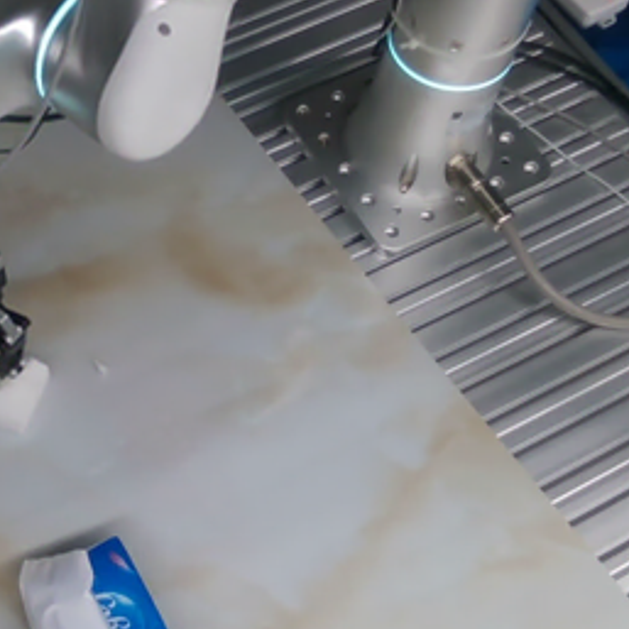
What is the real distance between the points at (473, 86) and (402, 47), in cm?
7.8
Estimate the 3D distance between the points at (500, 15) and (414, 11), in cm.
7.8
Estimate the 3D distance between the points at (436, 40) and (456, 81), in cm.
5.4
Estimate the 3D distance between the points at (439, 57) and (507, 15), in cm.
7.3
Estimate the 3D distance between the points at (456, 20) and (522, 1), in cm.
5.8
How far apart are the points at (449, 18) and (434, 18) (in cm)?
1.5
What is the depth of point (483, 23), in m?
1.003
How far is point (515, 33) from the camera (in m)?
1.033
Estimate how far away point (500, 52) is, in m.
1.047
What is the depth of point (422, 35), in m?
1.043
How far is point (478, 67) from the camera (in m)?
1.055
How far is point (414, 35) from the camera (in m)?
1.051
